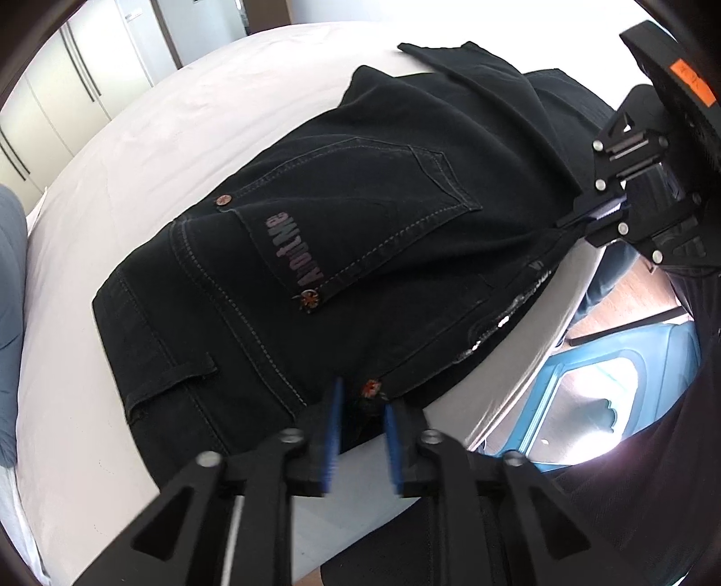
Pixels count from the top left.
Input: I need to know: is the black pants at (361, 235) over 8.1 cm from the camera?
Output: Yep
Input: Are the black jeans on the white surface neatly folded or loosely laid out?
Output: Loosely laid out
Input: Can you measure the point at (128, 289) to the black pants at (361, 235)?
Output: 14.8 cm
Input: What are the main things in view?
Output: Black jeans, white sheet, robot grippers, light blue plastic item, cabinets
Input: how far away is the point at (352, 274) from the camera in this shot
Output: 12.7 cm
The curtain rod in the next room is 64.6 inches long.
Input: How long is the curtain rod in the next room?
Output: The curtain rod in the next room is 64.6 inches long.
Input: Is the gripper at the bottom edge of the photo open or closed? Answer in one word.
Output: Open
